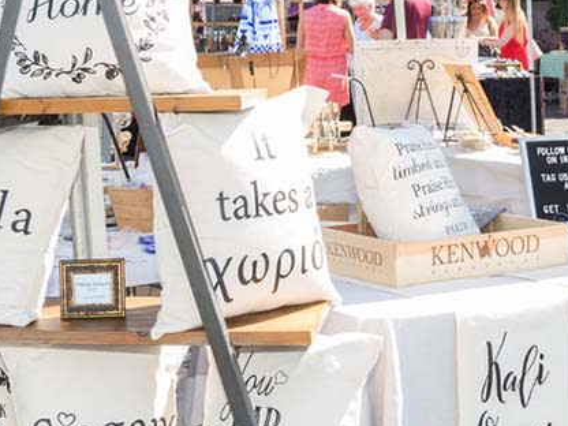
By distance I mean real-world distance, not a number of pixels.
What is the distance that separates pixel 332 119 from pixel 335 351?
323 centimetres

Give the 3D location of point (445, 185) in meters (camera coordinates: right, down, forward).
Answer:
(0.45, -0.08, 3.26)

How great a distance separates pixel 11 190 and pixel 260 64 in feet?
14.4

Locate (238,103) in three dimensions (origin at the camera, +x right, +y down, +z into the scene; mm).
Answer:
(-88, -210, 2192)

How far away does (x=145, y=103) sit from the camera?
81.7 inches

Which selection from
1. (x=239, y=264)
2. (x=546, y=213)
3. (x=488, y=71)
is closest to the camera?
(x=239, y=264)

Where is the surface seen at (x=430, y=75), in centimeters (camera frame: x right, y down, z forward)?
(54, -51, 425)

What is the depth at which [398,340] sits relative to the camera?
268 cm

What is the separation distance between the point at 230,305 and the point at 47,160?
0.46 metres

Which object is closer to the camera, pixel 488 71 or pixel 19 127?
pixel 19 127

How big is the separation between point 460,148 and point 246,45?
6373 mm

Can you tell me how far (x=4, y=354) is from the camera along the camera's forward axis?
2.35 meters

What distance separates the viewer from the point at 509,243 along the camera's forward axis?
3.13 meters

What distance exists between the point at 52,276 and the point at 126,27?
1199mm

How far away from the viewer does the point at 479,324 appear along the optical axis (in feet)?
9.15

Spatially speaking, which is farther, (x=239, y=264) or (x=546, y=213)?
(x=546, y=213)

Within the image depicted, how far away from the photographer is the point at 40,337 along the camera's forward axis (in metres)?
2.24

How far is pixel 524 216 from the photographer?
3792 millimetres

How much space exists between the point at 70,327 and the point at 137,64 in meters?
0.56

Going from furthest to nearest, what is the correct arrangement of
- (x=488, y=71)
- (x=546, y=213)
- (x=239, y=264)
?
(x=488, y=71) > (x=546, y=213) > (x=239, y=264)

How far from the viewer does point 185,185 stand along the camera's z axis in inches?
87.7

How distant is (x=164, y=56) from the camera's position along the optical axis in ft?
7.22
